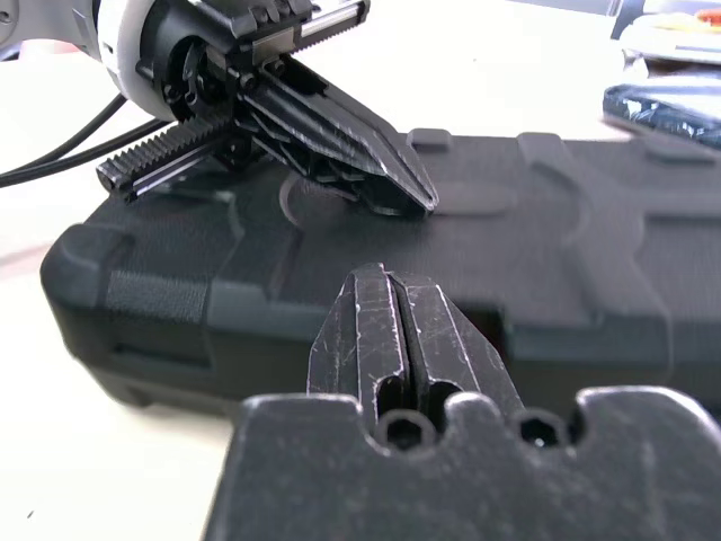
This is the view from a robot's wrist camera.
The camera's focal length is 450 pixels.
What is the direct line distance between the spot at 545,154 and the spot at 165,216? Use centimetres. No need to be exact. 14 centimetres
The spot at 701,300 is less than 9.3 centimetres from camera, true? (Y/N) N
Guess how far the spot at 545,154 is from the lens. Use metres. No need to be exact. 0.17 metres
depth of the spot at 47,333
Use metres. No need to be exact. 0.18 metres
